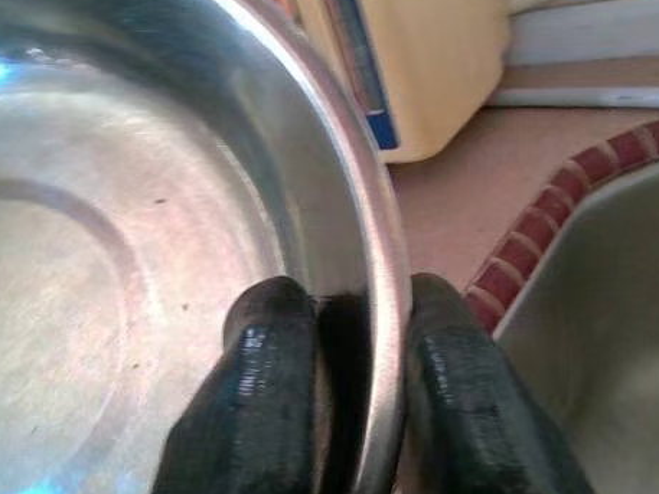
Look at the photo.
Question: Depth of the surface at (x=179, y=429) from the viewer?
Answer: Looking through the camera, the surface at (x=179, y=429) is about 6 cm away.

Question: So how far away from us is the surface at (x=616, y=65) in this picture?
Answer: In camera coordinates, the surface at (x=616, y=65) has a depth of 36 cm.

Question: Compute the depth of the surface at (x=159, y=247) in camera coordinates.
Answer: In this image, the depth of the surface at (x=159, y=247) is roughly 13 cm.

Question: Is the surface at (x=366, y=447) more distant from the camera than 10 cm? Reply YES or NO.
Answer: NO

